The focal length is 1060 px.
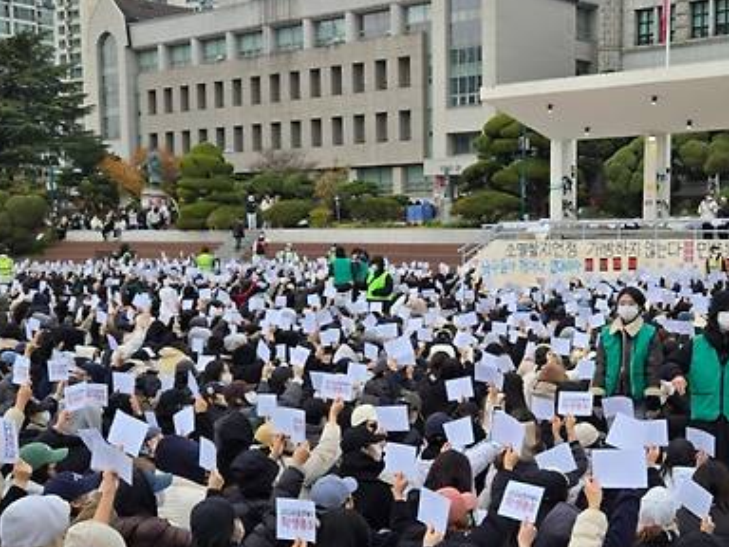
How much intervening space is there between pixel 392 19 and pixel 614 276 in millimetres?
38389

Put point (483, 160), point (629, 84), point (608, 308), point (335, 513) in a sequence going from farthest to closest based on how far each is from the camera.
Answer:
point (483, 160) → point (629, 84) → point (608, 308) → point (335, 513)

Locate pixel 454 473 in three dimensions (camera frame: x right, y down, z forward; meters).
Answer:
(0.44, 0.97, 5.08)

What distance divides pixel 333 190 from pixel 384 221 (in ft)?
10.7

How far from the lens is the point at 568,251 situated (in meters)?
26.2

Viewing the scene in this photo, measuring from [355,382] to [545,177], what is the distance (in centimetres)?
3359

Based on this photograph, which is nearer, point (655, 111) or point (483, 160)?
point (655, 111)

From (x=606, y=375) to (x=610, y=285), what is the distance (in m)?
8.38

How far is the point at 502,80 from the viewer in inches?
2097

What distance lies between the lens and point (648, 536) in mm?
3784

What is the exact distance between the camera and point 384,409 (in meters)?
6.34

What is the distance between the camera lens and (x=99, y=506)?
15.3 feet

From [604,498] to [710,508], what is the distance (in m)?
0.65

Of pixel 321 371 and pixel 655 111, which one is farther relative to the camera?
pixel 655 111

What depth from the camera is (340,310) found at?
1308cm

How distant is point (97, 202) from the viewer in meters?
49.1

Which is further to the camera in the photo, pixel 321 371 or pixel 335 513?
pixel 321 371

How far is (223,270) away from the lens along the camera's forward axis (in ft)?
80.6

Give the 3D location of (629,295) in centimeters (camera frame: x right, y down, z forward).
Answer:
(190, 15, 748)

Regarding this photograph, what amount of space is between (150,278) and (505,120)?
23408 mm

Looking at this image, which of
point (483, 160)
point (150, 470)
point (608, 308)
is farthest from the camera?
point (483, 160)

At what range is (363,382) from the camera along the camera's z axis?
26.8 feet

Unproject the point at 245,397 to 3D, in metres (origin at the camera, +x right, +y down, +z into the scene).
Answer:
(-0.87, 0.92, 7.89)
